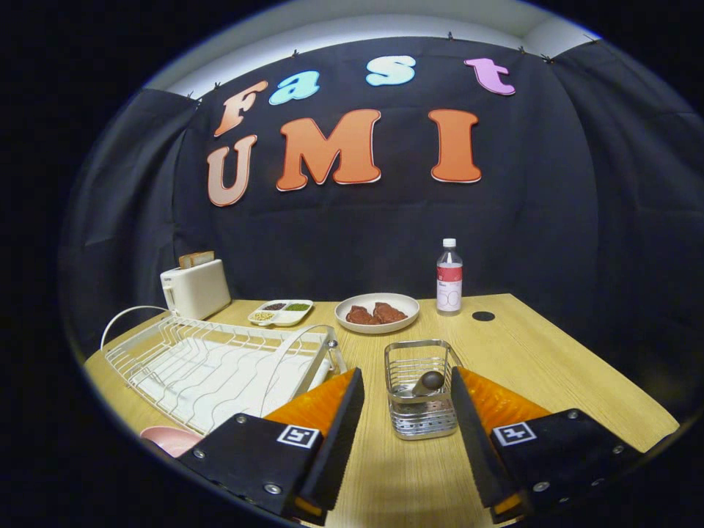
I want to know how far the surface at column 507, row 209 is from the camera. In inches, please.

Around 22.1 in.

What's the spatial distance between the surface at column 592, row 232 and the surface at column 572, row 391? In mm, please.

It comes to 696 mm.

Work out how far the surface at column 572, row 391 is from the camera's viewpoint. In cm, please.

That's 15.2 cm.

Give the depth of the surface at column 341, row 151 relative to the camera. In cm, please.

64.9 cm from the camera.

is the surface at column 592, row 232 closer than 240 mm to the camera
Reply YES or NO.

NO.

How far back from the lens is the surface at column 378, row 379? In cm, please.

Approximately 29.1 cm.

